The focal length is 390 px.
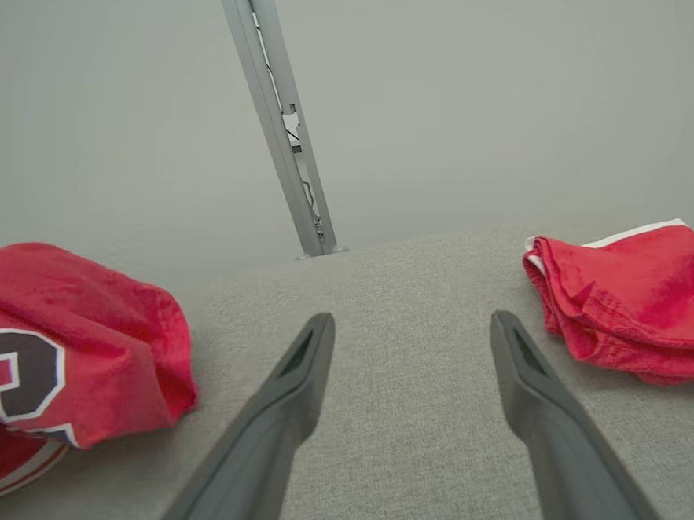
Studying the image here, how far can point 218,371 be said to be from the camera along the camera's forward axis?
29.6cm

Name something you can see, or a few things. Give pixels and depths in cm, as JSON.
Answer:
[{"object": "garment", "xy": [61, 328], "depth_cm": 19.8}]

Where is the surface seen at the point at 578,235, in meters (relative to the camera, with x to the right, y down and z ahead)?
(0.242, -0.027, 0.379)

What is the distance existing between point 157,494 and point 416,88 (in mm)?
629

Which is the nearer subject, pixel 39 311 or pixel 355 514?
pixel 355 514

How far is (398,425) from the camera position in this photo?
8.48 inches

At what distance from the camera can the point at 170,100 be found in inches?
26.20

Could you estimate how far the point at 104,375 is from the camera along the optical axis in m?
0.19

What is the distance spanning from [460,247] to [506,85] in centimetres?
38.1

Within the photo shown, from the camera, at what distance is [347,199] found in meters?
0.74

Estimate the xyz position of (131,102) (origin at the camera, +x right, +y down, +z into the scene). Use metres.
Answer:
(-0.329, -0.242, 0.667)

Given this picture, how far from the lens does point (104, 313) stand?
0.23 meters

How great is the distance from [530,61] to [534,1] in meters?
0.08

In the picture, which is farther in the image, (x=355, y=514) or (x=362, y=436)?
(x=362, y=436)

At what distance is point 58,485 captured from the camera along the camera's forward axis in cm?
23.6

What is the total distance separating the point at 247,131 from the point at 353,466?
601 millimetres

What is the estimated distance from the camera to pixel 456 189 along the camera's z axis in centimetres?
71.9

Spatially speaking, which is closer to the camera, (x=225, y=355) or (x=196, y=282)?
(x=225, y=355)
